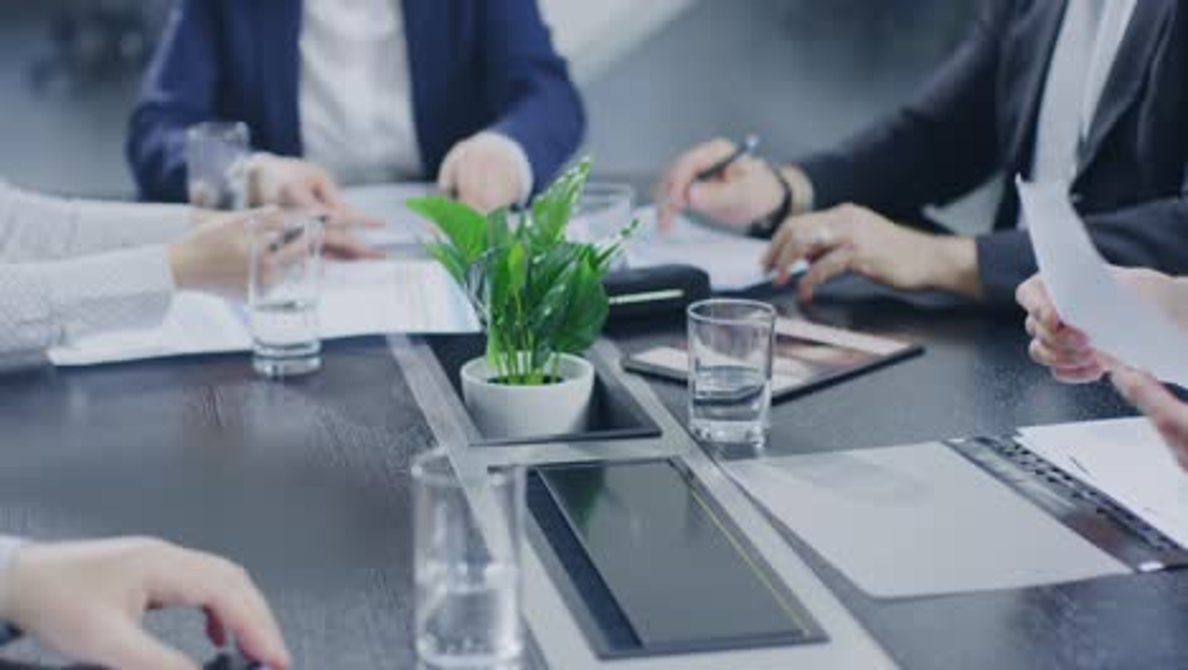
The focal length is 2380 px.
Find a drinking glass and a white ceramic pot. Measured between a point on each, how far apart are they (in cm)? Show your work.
Drinking glass: pixel (285, 295), depth ≈ 200.4 cm
White ceramic pot: pixel (529, 402), depth ≈ 183.7 cm
Gap in the image plane ≈ 22.6 cm
Depth gap = 200.4 - 183.7 = 16.7 cm
Straight-line distance = sqrt(gap in the image plane^2 + depth gap^2) = sqrt(22.6^2 + 16.7^2) = 28.1 cm
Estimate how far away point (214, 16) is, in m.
2.725
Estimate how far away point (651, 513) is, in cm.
168.1
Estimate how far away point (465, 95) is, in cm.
281.4
